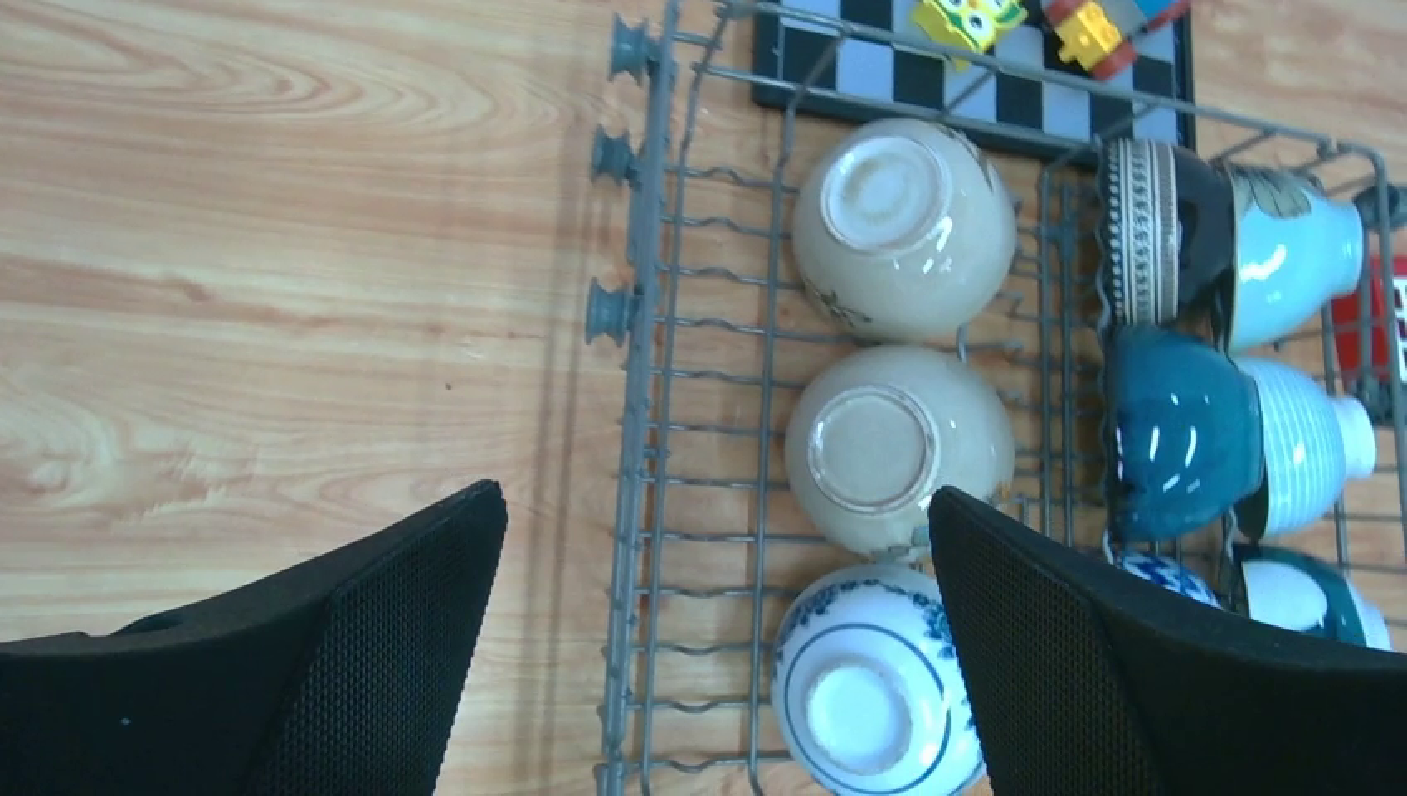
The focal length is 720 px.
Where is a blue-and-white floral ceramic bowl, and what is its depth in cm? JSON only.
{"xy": [871, 708], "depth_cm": 31.0}
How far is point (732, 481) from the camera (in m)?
0.395
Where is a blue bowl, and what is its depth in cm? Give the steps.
Pixel: (1185, 402)
Endpoints: (1177, 332), (1188, 531)
Span in the image = sqrt((1188 - 1177)^2 + (531 - 332)^2) = 199 px
Actual span ≈ 10.3 cm
Distance = focal length * actual span / span in the image = 720 * 10.3 / 199 = 37.3 cm
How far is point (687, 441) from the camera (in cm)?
39.4
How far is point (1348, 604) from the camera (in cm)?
36.3
